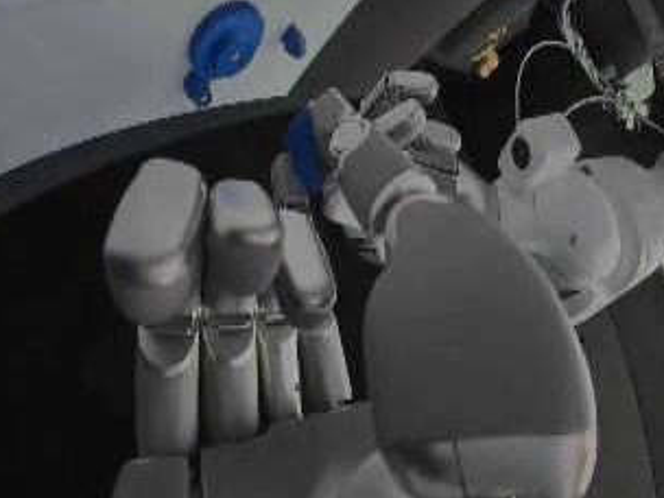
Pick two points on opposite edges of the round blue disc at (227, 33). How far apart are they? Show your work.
Actual size ≈ 5.5 cm
Edge pixels: (206, 77), (244, 1)
Size in pixels = √((244 - 206)² + (77 - 1)²) = 85 px
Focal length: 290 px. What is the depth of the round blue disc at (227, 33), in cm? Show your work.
Depth = focal length · actual size / size in pixels = 290 · 5.5 / 85 = 18.8 cm
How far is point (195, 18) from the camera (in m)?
0.159
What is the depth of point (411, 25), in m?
0.432
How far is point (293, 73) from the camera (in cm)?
32.5
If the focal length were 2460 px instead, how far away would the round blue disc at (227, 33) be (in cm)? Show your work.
Depth = focal length · actual size / size in pixels = 2460 · 5.5 / 85 = 159.2 cm
